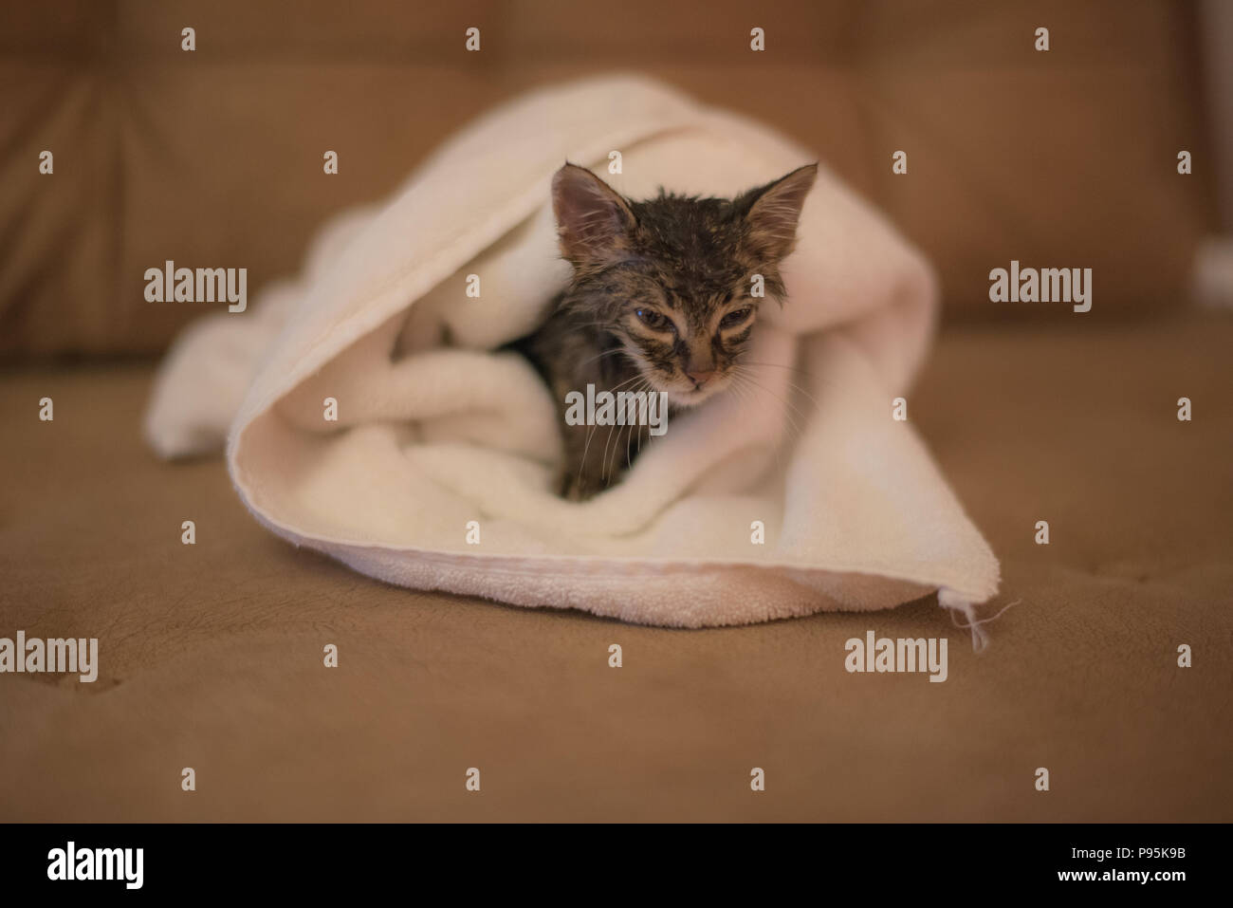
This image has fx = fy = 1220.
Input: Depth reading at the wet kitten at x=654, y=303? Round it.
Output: Depth: 54 centimetres.
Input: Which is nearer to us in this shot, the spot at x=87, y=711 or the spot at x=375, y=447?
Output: Looks like the spot at x=87, y=711.
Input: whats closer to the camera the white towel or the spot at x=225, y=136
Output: The white towel is closer to the camera.
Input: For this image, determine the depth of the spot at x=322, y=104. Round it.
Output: 78 centimetres.
